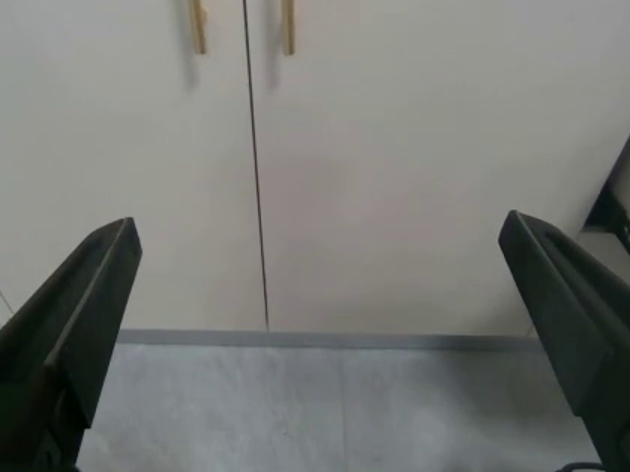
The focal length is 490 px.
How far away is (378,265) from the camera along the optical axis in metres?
0.641

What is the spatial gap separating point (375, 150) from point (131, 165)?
262mm

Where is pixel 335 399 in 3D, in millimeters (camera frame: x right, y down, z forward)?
(30, 250, 747)

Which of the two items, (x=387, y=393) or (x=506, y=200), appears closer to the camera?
(x=506, y=200)

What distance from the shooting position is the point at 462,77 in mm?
474

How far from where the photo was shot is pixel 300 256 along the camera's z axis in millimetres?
626

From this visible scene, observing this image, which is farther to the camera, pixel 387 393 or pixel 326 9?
pixel 387 393

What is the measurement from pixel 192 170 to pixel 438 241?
0.307m

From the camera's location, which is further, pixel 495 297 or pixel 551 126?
pixel 495 297

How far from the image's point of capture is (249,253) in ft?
2.025

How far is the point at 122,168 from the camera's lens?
0.525m

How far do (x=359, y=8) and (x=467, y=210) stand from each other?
266 millimetres

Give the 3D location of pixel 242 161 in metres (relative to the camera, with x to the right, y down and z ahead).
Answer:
(-0.079, -0.080, 0.526)

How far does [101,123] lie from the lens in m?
0.488

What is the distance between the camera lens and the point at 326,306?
2.266 feet

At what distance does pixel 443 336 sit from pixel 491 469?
0.207 metres

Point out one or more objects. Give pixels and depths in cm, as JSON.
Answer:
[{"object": "cupboard doors", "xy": [438, 143], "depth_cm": 52.2}]

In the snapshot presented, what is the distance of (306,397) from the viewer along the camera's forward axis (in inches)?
29.39
